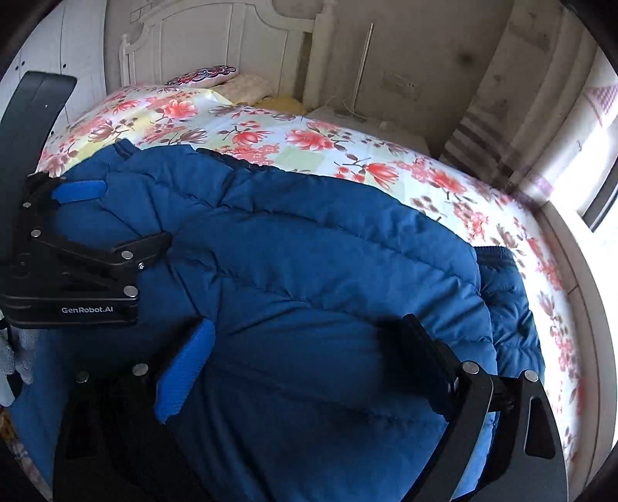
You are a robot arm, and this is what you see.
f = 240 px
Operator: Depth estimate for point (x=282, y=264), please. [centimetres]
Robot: That's 12 cm.
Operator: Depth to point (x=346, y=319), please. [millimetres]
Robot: It's about 111 mm away.
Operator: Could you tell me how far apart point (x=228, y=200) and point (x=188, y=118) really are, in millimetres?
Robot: Straight line: 363 mm.
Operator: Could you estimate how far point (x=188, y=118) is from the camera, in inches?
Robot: Point (x=188, y=118) sits about 14 in away.
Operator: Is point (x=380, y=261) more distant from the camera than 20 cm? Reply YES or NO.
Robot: NO.
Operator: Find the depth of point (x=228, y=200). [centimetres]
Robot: Looks like 15 cm.
